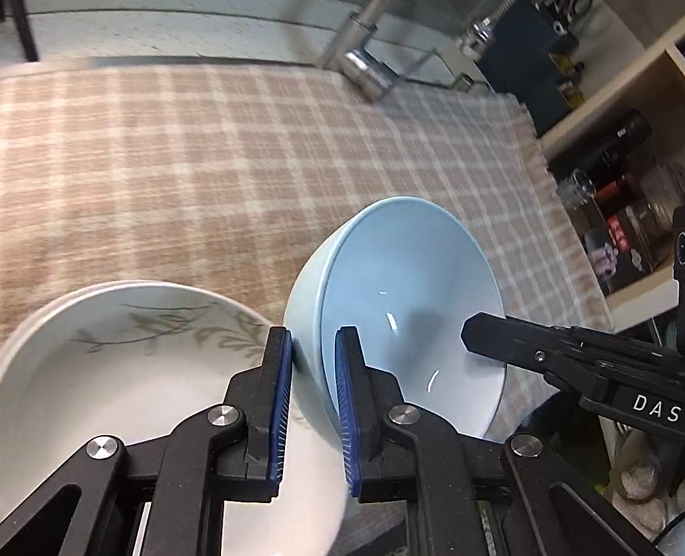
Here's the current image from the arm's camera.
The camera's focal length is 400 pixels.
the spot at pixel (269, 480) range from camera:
6.8 cm
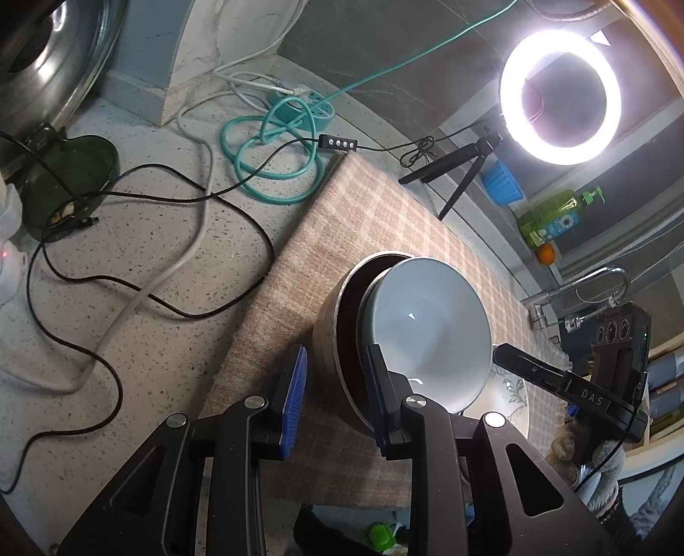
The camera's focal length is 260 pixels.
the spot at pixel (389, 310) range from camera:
16.6 cm
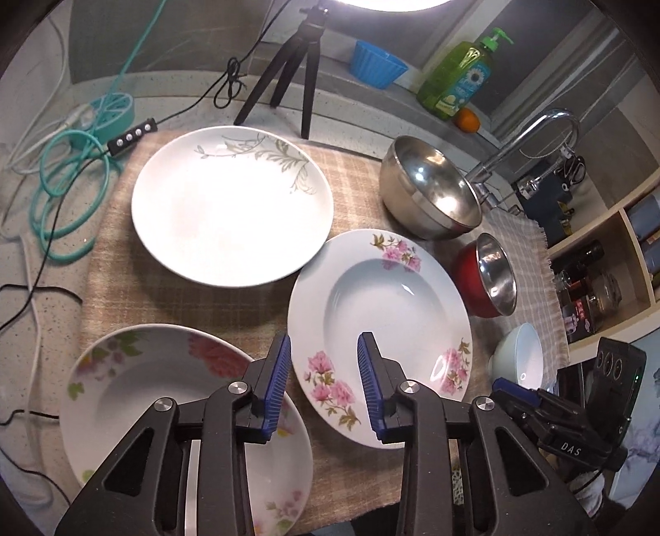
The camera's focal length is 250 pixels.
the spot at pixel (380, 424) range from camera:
7.1 cm
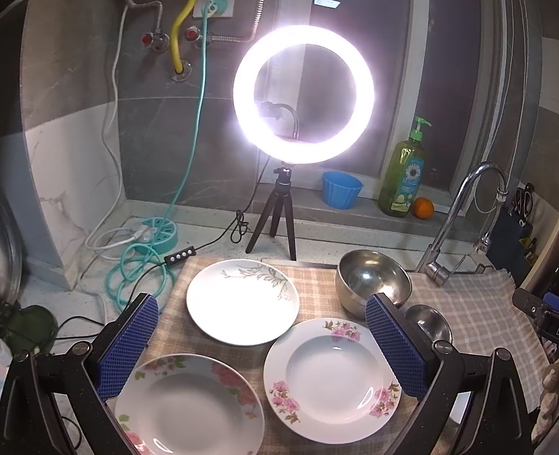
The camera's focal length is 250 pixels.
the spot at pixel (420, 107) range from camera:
59.5 cm
